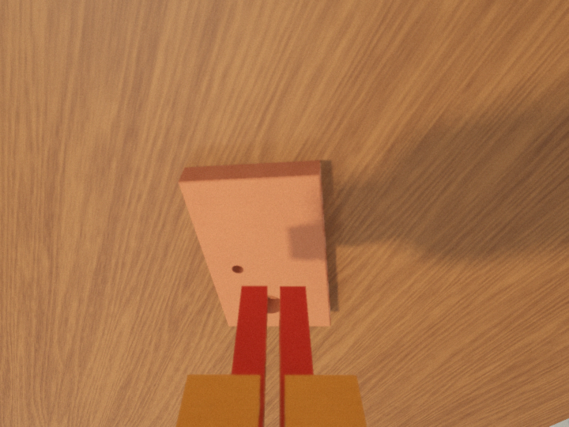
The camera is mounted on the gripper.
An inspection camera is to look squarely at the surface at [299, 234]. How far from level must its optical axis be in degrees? 90°.
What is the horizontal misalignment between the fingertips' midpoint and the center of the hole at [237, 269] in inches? 1.0 in.
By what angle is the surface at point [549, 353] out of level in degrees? 0°.
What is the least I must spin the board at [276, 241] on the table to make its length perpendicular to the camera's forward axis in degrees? 83°.
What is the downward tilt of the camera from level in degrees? 48°.
